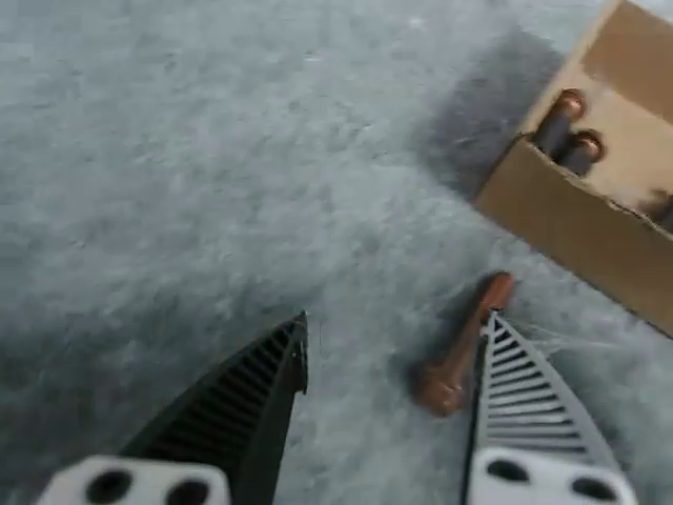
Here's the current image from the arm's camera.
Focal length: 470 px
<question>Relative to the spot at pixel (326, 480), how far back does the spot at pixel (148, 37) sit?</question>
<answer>about 94 mm</answer>
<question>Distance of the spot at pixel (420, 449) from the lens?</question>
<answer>about 171 mm</answer>
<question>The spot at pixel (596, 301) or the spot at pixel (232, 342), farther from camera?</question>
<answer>the spot at pixel (596, 301)</answer>
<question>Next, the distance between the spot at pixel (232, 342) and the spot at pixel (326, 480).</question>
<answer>about 58 mm</answer>
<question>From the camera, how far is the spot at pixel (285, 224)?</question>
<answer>about 209 mm</answer>
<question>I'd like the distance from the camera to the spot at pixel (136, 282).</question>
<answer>about 182 mm</answer>
